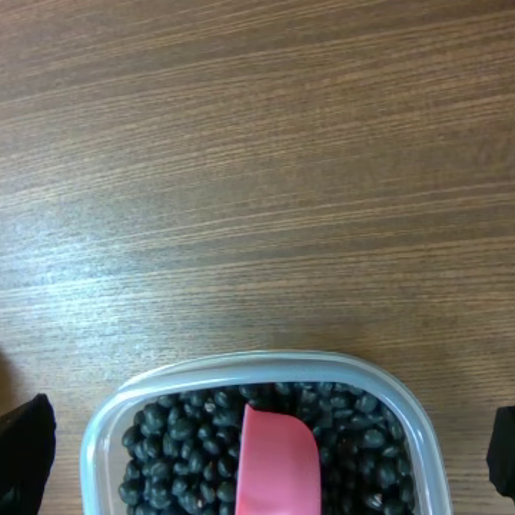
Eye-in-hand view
Getting the TCP in line with the pink scoop takes 1 millimeter left and 86 millimeters down.
As shown by the wrist cam, the gripper reaches the black beans in aim by moving down.
From the hand's current position, the black beans is to the left.
Along the gripper's pointing direction, the pink scoop lies ahead of the fingertips by 69 millimeters.
Measured along the approach axis, the fingertips are short of the black beans by 88 millimeters.
